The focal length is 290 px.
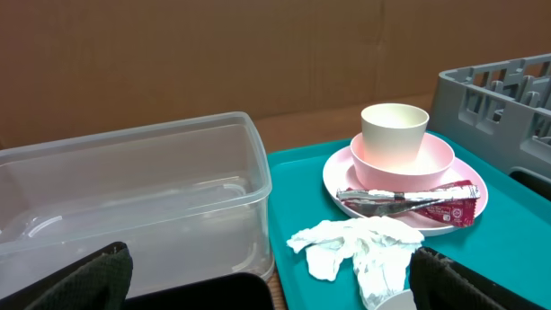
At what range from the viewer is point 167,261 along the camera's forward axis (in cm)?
26.8

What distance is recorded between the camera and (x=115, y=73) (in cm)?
54.1

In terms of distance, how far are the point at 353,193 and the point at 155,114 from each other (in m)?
0.448

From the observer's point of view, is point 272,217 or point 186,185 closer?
point 272,217

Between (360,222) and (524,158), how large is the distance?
0.219 m

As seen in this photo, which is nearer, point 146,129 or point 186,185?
point 146,129

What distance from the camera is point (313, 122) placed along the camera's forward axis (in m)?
0.578

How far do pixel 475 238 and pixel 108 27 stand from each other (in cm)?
61.6

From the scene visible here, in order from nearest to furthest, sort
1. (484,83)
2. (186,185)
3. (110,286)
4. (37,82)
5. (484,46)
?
(110,286)
(186,185)
(484,83)
(37,82)
(484,46)

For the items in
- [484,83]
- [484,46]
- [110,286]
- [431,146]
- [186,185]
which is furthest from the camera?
[484,46]

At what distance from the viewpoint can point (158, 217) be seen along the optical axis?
227mm

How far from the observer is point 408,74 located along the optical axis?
2.054ft

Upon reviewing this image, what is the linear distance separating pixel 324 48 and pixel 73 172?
0.470 metres

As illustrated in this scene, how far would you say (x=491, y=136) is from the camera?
1.231ft

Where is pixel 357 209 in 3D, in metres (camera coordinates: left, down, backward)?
(-0.087, 0.058, -0.310)

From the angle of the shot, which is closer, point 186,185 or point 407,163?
point 407,163

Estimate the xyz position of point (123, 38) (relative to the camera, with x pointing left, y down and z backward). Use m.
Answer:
(0.270, -0.208, -0.513)

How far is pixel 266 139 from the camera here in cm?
53.5

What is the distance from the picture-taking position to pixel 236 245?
281 mm

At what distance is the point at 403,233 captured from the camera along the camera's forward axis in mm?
274

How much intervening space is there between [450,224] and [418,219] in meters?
0.029

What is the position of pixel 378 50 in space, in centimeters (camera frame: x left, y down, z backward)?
(-20.9, -21.1, -59.1)

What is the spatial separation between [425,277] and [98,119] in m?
0.643
